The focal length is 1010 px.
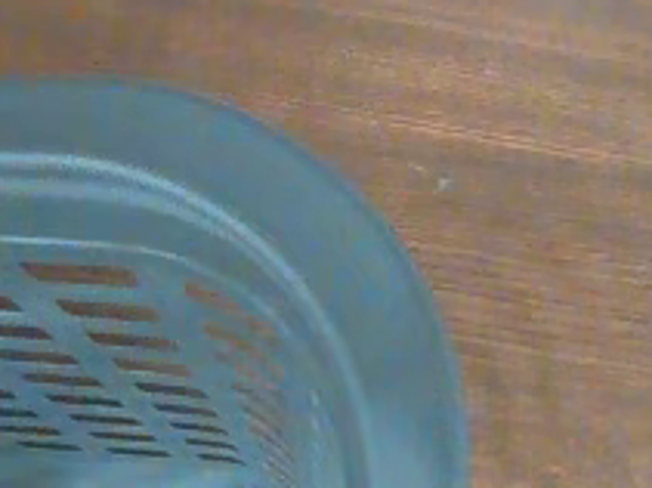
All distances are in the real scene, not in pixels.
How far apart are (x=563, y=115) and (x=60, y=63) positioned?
249 mm

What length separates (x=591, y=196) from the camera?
472 millimetres

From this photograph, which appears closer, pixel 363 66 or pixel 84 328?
pixel 84 328

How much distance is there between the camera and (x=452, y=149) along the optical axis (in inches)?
19.21

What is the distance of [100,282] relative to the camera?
0.810 feet

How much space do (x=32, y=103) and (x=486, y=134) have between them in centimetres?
32.5

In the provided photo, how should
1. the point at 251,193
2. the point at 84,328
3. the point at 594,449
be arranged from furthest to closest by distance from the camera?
the point at 594,449
the point at 84,328
the point at 251,193

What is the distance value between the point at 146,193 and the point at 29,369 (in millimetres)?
137

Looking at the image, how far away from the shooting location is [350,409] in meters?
0.167

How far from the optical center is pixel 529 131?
0.487m

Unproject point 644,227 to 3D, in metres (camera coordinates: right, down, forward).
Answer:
(0.151, -0.008, 0.464)

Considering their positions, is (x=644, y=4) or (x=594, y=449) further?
(x=644, y=4)

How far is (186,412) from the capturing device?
343mm

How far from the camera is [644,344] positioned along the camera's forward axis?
444 millimetres

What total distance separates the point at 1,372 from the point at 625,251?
282mm

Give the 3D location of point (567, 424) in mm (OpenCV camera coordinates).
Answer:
(108, 81, 435)

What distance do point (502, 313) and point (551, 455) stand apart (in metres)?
0.069

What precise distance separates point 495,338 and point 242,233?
0.953ft

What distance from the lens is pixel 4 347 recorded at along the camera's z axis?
0.287 m

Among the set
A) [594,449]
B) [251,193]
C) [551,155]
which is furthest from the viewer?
[551,155]

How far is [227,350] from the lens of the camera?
0.839 feet

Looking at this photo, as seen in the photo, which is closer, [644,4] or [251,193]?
[251,193]

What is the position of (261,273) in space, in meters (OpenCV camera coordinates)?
(-0.011, 0.006, 0.185)
